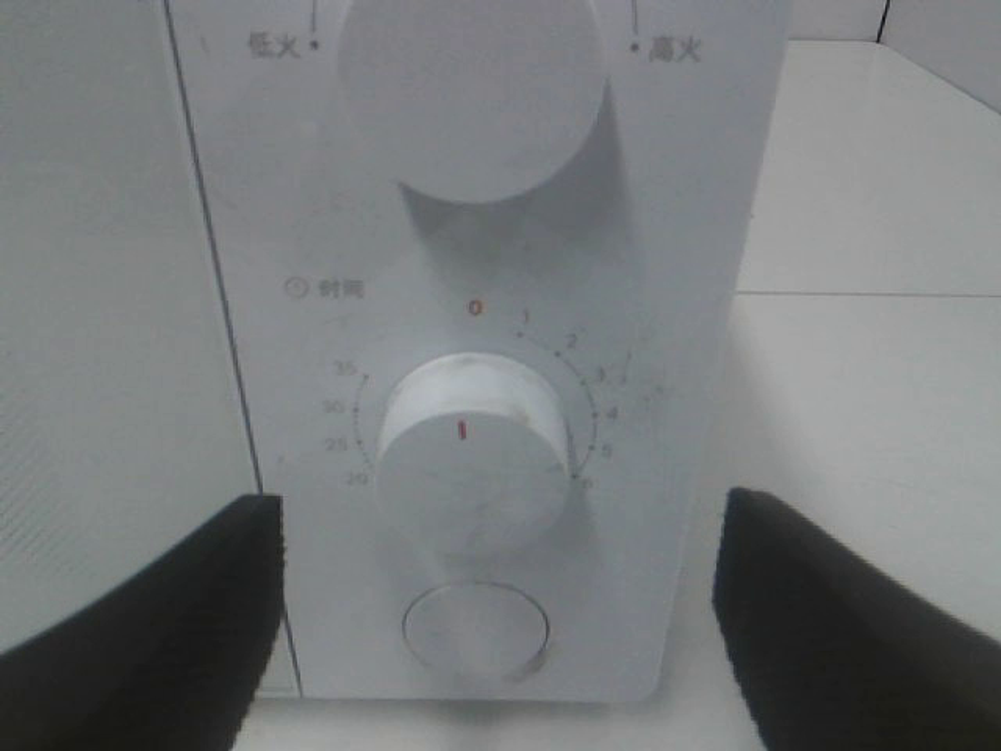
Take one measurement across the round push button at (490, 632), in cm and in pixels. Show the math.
Actual span ≈ 3.5 cm
Edges: (404, 632), (546, 632)
Apparent span = 546 − 404 = 142 px
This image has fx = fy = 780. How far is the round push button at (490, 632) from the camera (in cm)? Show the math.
Depth = focal length × actual span / apparent span = 780 × 3.5 / 142 = 19.2 cm
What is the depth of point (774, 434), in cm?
32.2
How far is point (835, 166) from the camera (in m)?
0.572
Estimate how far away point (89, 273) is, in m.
0.145
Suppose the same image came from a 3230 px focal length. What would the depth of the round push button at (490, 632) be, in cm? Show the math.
Depth = focal length × actual span / apparent span = 3230 × 3.5 / 142 = 79.6 cm
